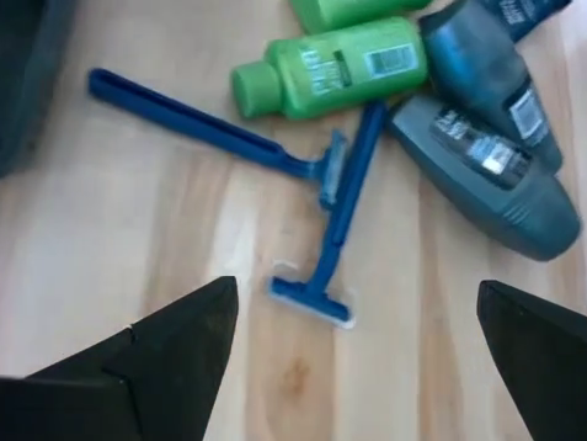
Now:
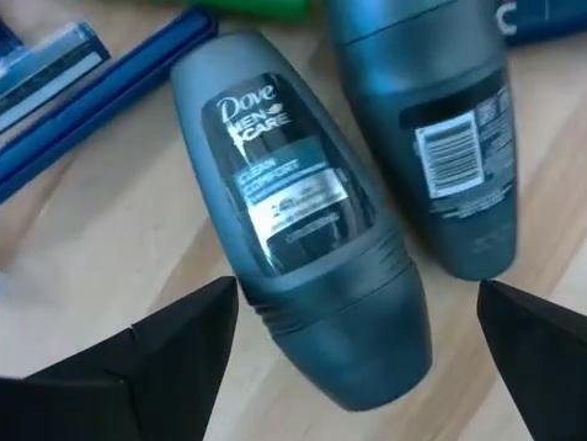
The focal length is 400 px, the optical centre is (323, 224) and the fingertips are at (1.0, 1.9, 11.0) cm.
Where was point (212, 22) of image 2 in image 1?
[383, 104]
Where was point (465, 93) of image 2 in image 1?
[525, 82]
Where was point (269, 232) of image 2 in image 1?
[499, 170]
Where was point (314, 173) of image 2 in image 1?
[498, 139]
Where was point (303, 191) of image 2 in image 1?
[501, 148]
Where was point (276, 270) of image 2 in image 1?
[510, 187]
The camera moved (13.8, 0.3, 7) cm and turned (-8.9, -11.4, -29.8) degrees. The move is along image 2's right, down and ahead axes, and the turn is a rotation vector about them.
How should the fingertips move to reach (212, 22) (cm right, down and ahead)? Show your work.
In image 1: (383, 104)
Lens distortion: small
With the camera's turn undone = (383, 104) rotated by (8.9, 11.4, 29.8) degrees = (547, 99)
Parallax in x = 547 − 212 = 335 px
Pixels from centre = 547 − 323 = 224 px
Depth = (focal length × move right − pixels from centre × move ahead) / parallax = (400 × 13.8 − 224 × 7) / 335 = (5520 − 1568) / 335 = 3952 / 335 = 11.8 cm
Right of the camera = (x − centre x) × depth / focal length = (212 − 323) × 11.8 / 400 = -3.3 cm
Down from the camera = (y − centre y) × depth / focal length = (22 − 224) × 11.8 / 400 = -6.0 cm
From the fingertips = (right, down, depth) − fingertips = (-3.3, -6.0, 11.8) − (1.0, 1.9, 11.0) = (-4.3, -7.9, 0.8) cm
Between the fingers? no
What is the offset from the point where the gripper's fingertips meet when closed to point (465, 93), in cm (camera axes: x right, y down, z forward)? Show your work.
In image 1: (525, 82)
Lens distortion: small
With the camera's turn undone = (525, 82) rotated by (8.9, 11.4, 29.8) degrees = (724, 154)
Parallax in x = 724 − 465 = 259 px
Pixels from centre = 724 − 323 = 401 px
Depth = (focal length × move right − pixels from centre × move ahead) / parallax = (400 × 13.8 − 401 × 7) / 259 = (5520 − 2807) / 259 = 2713 / 259 = 10.5 cm
Right of the camera = (x − centre x) × depth / focal length = (465 − 323) × 10.5 / 400 = 3.7 cm
Down from the camera = (y − centre y) × depth / focal length = (93 − 224) × 10.5 / 400 = -3.4 cm
From the fingertips = (right, down, depth) − fingertips = (3.7, -3.4, 10.5) − (1.0, 1.9, 11.0) = (2.7, -5.3, -0.5) cm
Between the fingers? no
